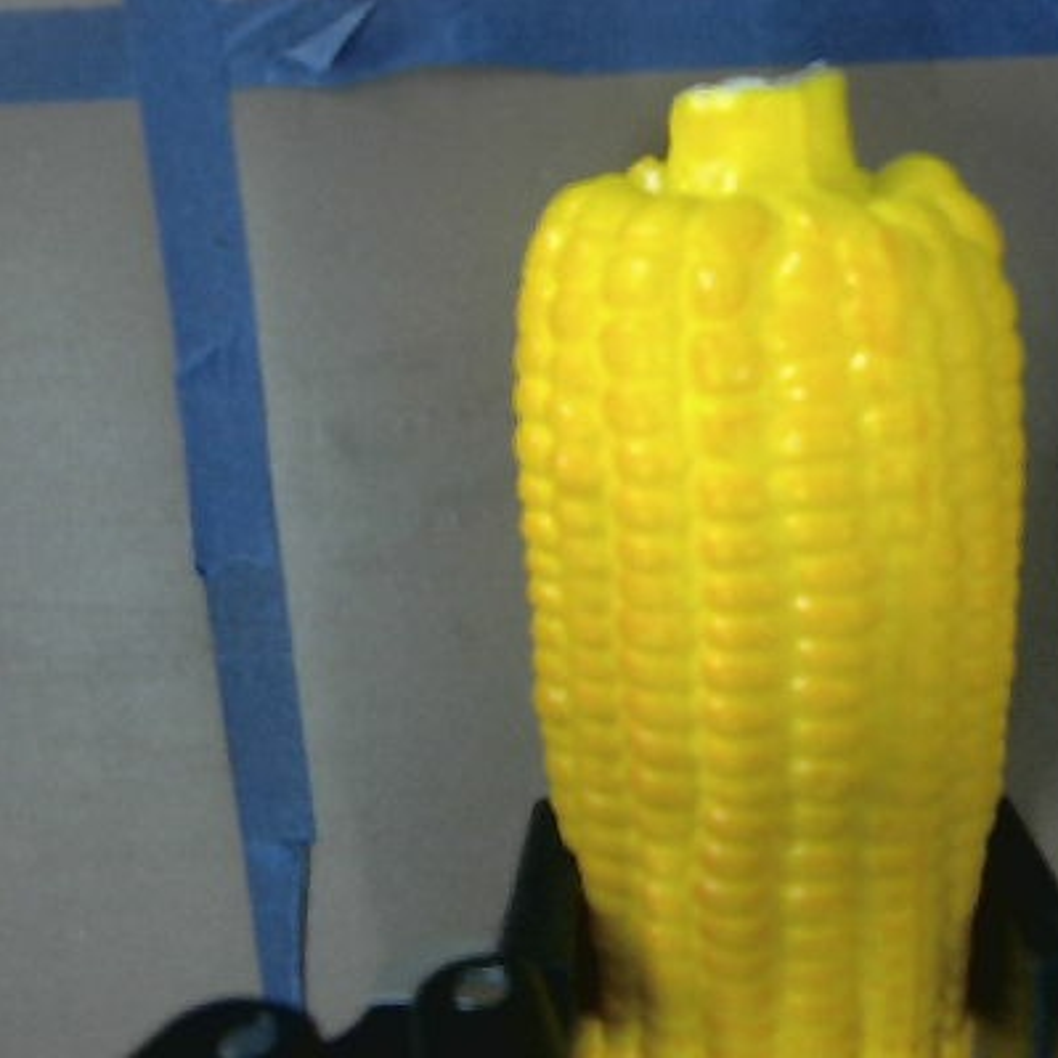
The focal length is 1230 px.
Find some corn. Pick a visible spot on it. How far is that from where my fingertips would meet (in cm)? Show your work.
Where the fingertips would meet: pixel (770, 868), depth ≈ 16.0 cm
Corn: pixel (770, 446), depth ≈ 11.2 cm
Forward = object depth − fingertip depth = 11.2 − 16.0 = -4.8 cm
Right of the fingertips ≈ -0.4 cm
Down from the fingertips ≈ -5.6 cm
Distance = √(forward² + right² + down²) = √((-4.8)² + (-0.4)² + (-5.6)²) = 7.4 cm
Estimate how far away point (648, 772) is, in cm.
12.3
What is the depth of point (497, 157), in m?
0.145
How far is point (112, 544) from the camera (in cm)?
15.7
